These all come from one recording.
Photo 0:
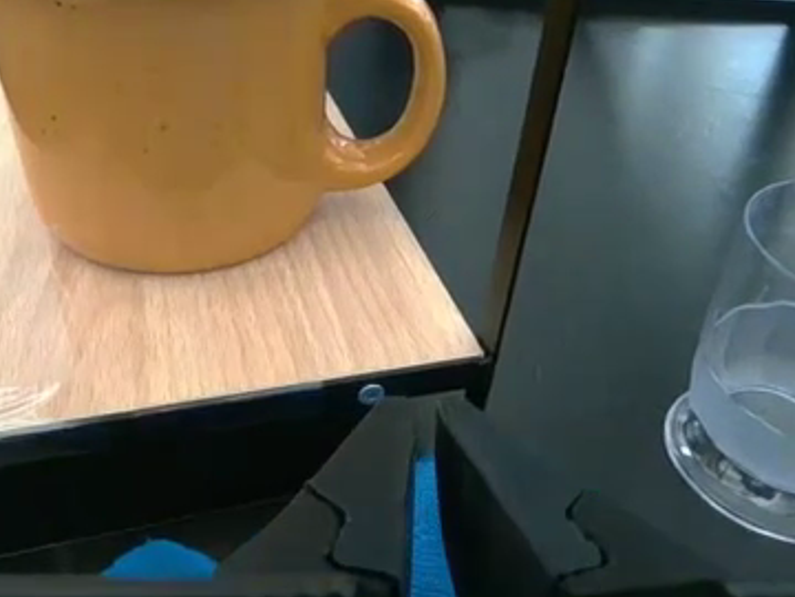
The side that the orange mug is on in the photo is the left.
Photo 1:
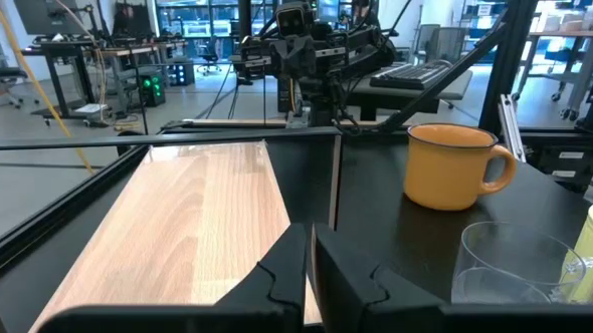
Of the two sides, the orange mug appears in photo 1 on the right.
